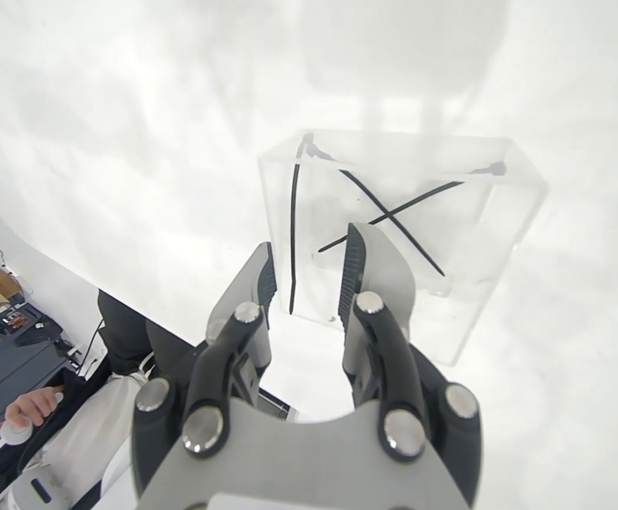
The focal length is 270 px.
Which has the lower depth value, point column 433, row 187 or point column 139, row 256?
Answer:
point column 433, row 187
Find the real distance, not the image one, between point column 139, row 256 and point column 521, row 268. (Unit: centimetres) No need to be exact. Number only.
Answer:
32
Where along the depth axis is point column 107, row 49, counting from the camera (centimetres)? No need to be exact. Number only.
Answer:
14
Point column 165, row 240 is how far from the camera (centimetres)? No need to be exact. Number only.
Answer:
24
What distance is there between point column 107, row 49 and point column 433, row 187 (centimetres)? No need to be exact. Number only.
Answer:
19
